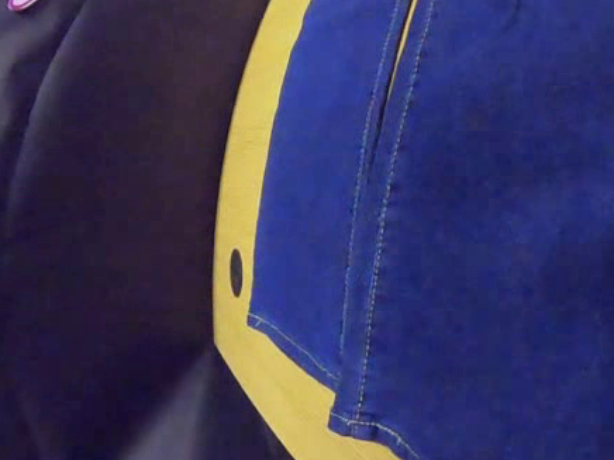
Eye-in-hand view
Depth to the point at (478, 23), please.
about 16.0 centimetres

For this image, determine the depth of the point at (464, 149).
about 15.8 centimetres

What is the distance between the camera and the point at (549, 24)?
about 12.4 centimetres

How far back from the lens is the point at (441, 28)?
about 18.3 centimetres

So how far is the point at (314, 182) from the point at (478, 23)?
about 15.3 centimetres

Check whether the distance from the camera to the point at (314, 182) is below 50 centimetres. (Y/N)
Y

